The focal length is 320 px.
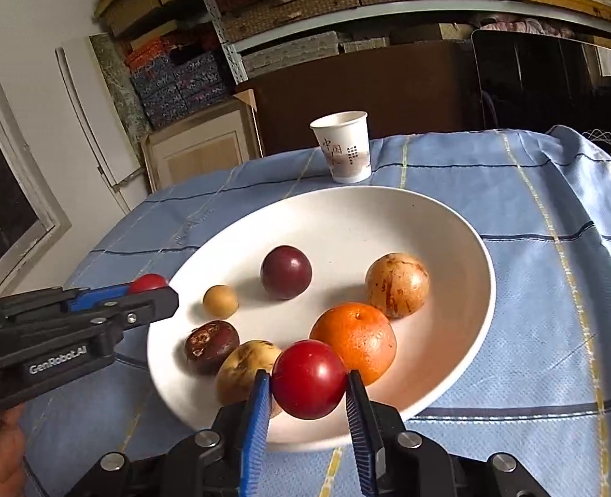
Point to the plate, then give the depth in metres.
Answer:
(463, 235), 0.217 metres

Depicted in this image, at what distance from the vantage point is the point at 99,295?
16.5cm

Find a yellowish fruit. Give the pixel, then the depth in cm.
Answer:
(245, 366), 15.9 cm

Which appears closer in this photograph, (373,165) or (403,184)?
(403,184)

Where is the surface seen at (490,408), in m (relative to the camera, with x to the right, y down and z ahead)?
(0.104, 0.085, 0.140)

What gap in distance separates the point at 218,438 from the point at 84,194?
1.54 meters

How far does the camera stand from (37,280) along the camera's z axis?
0.97 meters

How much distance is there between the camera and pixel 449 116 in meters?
1.02

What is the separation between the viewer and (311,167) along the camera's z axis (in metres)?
0.49

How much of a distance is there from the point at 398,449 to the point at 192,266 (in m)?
0.26

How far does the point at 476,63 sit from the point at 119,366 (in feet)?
3.94

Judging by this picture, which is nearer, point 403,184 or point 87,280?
point 403,184

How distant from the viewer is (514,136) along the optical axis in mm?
404

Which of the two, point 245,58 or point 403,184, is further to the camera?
point 245,58

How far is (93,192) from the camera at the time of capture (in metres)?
1.25

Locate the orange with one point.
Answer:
(353, 342)

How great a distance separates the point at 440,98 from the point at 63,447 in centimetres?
130.1

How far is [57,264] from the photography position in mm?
1070

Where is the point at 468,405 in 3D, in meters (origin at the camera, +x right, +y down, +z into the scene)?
(0.092, 0.085, 0.146)

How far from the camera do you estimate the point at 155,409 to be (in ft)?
0.66
